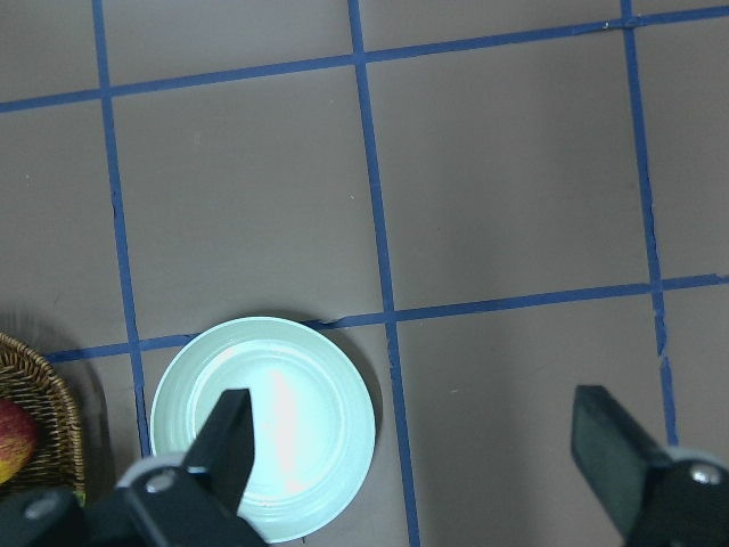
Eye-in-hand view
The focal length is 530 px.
- How far into the scene is point <426, 246>, counting from the camera?
A. 3.904 metres
B. 0.970 metres
C. 1.946 metres
D. 0.484 metres
- D. 0.484 metres
- Could you tell me how far apart point <494, 349> and point <539, 489> really are?
A. 0.068 metres
B. 0.260 metres
C. 0.133 metres
D. 0.511 metres
- C. 0.133 metres
- Distance of point <661, 68> from the lens?
A. 0.287 metres
B. 0.476 metres
C. 0.789 metres
D. 1.307 metres
- B. 0.476 metres
- For this image, determine the depth of point <630, 51>.
A. 0.293 metres
B. 0.477 metres
C. 0.180 metres
- B. 0.477 metres
- How much distance separates the camera from point <539, 489>?
A. 1.915 metres
B. 0.761 metres
C. 1.207 metres
D. 0.480 metres
- D. 0.480 metres
- Tell me how far into the scene point <513, 91> sits, measured from the camera.
A. 0.481 metres
B. 0.887 metres
- A. 0.481 metres
